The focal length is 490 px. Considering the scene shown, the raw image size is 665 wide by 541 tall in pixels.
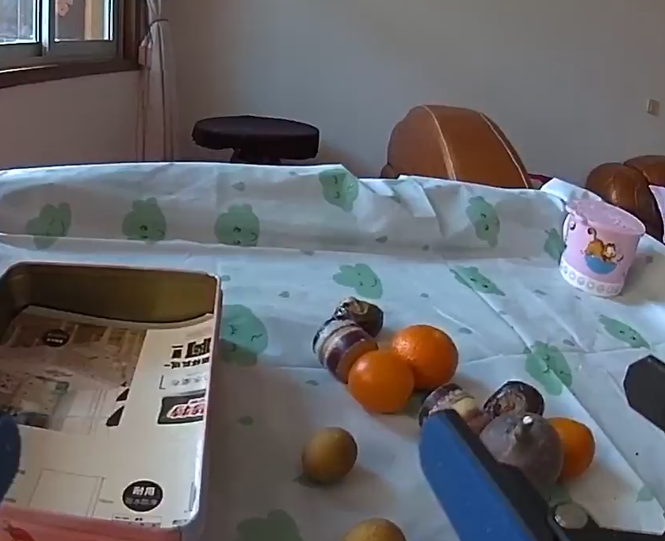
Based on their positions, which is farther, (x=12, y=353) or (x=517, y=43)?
(x=517, y=43)

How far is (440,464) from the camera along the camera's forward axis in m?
0.102

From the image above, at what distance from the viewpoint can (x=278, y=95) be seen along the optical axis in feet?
8.215

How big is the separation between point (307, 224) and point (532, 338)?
0.807ft

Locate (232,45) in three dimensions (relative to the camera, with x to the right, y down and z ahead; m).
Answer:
(-0.492, -1.225, 2.396)

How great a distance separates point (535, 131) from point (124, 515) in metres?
2.809

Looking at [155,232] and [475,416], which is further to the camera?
[155,232]

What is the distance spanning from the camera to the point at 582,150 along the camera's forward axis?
8.331ft

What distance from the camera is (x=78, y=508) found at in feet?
0.580

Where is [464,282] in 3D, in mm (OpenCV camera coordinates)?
(133, 12, 471)

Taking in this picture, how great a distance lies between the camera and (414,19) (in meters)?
2.328

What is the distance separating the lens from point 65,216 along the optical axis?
425mm

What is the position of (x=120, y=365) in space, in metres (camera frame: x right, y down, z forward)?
(-0.130, 0.060, 0.276)

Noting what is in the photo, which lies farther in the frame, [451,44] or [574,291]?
[451,44]

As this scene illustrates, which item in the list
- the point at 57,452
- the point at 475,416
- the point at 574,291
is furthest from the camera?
the point at 574,291

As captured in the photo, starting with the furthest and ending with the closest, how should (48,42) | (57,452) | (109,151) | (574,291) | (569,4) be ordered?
(569,4) → (109,151) → (48,42) → (574,291) → (57,452)

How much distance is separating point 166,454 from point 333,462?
0.083m

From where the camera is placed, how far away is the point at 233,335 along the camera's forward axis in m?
0.329

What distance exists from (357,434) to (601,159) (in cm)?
290.9

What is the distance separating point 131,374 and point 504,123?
2.660 meters

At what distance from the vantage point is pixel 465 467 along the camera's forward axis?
0.296 feet

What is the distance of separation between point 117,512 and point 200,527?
6.0 centimetres

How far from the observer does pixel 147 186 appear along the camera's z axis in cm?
46.1
